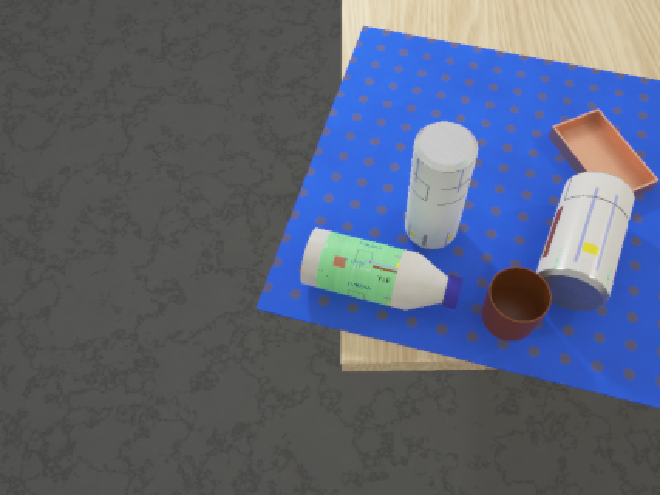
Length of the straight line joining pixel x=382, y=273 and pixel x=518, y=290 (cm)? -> 14 centimeters
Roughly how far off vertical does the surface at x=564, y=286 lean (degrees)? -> 0 deg
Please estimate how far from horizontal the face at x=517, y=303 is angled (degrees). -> 0 deg
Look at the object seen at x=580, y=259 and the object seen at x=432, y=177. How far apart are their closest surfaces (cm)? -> 8 centimeters
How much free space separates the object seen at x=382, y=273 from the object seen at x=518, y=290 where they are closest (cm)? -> 2 centimeters
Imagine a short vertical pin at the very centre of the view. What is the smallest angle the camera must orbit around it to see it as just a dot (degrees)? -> 30 deg
